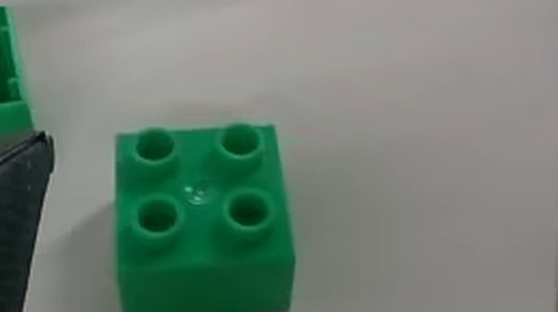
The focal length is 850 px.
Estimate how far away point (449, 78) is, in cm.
20.9
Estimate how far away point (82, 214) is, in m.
0.179
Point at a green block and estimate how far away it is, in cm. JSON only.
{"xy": [203, 222], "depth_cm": 15.4}
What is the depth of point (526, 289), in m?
0.170
